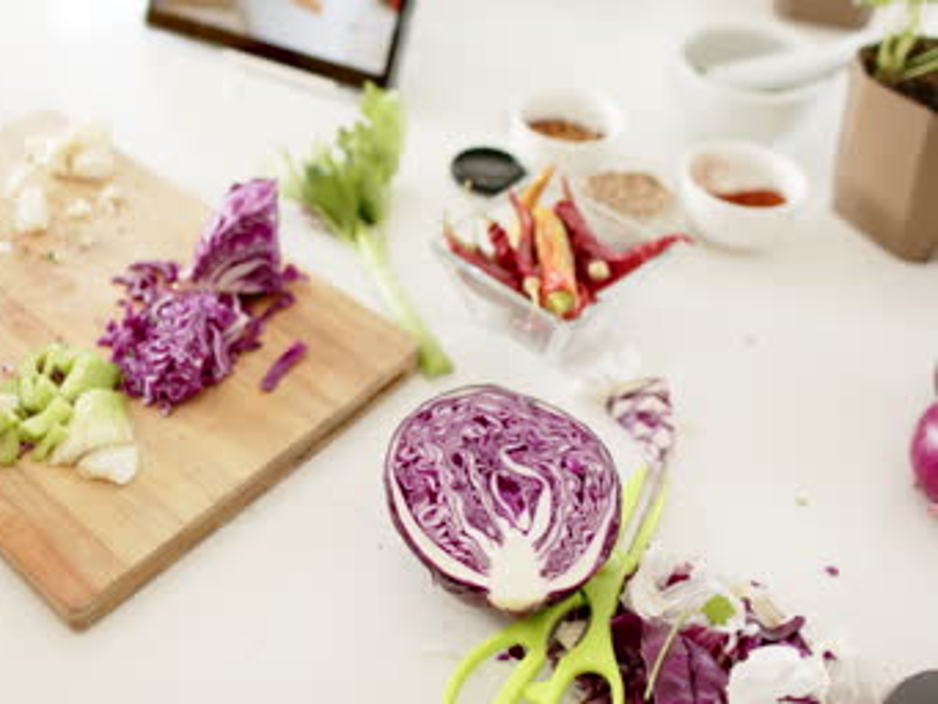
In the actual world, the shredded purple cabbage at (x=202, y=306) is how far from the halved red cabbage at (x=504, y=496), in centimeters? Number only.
26.5
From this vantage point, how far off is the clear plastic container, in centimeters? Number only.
112.7
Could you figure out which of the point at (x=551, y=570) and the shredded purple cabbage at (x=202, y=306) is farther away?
shredded purple cabbage at (x=202, y=306)
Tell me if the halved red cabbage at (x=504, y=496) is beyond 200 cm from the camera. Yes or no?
no
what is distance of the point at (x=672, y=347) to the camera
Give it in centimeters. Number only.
115.5
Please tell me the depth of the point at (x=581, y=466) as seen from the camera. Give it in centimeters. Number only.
97.1
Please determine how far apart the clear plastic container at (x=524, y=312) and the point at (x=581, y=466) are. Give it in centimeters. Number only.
18.5
